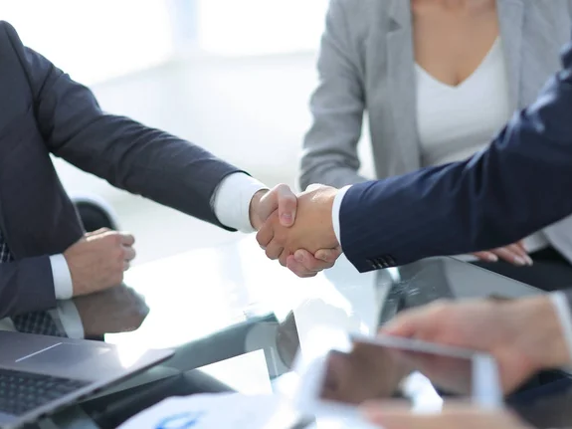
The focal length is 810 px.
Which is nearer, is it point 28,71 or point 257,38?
point 28,71

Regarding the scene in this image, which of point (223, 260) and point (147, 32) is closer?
point (223, 260)

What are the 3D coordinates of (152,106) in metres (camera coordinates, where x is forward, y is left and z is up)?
(3.78, 0.62, 0.51)

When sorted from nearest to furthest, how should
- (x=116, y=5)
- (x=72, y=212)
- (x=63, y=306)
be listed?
(x=63, y=306) < (x=72, y=212) < (x=116, y=5)

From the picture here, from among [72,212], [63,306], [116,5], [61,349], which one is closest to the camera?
[61,349]

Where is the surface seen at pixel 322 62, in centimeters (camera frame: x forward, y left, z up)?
(185, -8, 35)

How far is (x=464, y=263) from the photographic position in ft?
4.50

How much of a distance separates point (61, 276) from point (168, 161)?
13.4 inches

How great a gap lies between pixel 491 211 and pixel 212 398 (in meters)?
0.50

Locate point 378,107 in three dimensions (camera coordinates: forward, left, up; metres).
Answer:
(1.83, -0.21, 0.24)

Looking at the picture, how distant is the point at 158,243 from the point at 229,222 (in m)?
1.75

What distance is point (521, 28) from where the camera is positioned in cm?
171

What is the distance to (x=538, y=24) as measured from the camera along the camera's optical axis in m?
1.70

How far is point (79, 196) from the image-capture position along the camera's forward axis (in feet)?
5.93

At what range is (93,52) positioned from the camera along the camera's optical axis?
11.4ft

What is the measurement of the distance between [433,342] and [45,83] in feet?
3.75

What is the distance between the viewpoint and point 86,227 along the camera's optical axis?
6.00 feet

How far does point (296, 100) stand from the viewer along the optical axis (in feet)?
12.0

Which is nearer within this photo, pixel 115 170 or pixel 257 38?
pixel 115 170

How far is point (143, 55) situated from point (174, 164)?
221 centimetres

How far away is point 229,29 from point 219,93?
30 cm

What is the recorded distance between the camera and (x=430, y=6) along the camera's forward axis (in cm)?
183

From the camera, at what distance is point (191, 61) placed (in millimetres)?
3824
